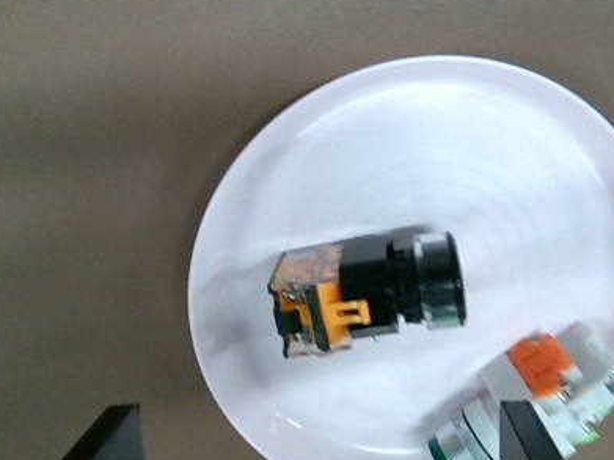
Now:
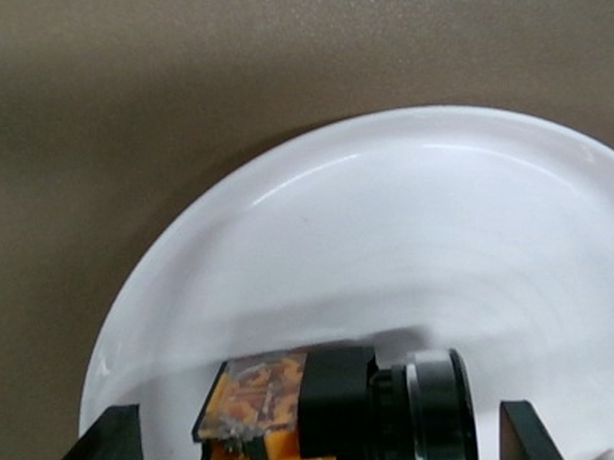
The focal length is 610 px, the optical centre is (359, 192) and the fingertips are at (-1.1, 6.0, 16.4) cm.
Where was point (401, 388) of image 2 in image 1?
[410, 258]
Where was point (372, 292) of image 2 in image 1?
[389, 199]
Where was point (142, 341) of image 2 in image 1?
[225, 238]
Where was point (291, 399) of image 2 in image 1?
[333, 266]
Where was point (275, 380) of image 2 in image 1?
[321, 259]
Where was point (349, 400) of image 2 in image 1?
[374, 263]
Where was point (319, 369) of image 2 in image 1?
[352, 247]
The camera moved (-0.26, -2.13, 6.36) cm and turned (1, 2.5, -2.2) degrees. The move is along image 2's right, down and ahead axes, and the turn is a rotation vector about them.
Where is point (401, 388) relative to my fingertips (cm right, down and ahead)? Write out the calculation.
Match in image 1: (410, 258)
Lens distortion: small
Without the rotation = (410, 258) rotated by (-1, -2.5, 2.2) degrees = (381, 270)
Parallax in y = 270 - 388 = -118 px
Pixels from centre = 270 - 192 = 78 px
Depth = (focal length · move down - pixels from centre · move ahead) / parallax = (610 · (-2.13) - 78 · 6.36) / (-118) = (-1299.3 - 496.08) / (-118) = -1795.38 / (-118) = 15.2 cm
Right of the camera = (x - centre x) · depth / focal length = (401 - 359) · 15.2 / 610 = 1.0 cm
Down from the camera = (y - centre y) · depth / focal length = (388 - 192) · 15.2 / 610 = 4.9 cm
Offset = (right, down, depth) - fingertips = (1.0, 4.9, 15.2) - (-1.1, 6.0, 16.4) = (2.1, -1.1, -1.2) cm
Would closing now pinch that exact spot? maybe
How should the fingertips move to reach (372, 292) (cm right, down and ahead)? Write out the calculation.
Match in image 1: (389, 199)
Lens distortion: small
Without the rotation = (389, 199) rotated by (-1, -2.5, 2.2) degrees = (362, 210)
Parallax in y = 210 - 292 = -82 px
Pixels from centre = 210 - 192 = 18 px
Depth = (focal length · move down - pixels from centre · move ahead) / parallax = (610 · (-2.13) - 18 · 6.36) / (-82) = (-1299.3 - 114.48) / (-82) = -1413.78 / (-82) = 17.2 cm
Right of the camera = (x - centre x) · depth / focal length = (372 - 359) · 17.2 / 610 = 0.4 cm
Down from the camera = (y - centre y) · depth / focal length = (292 - 192) · 17.2 / 610 = 2.8 cm
Offset = (right, down, depth) - fingertips = (0.4, 2.8, 17.2) - (-1.1, 6.0, 16.4) = (1.5, -3.2, 0.8) cm
Would closing now pinch that exact spot? no
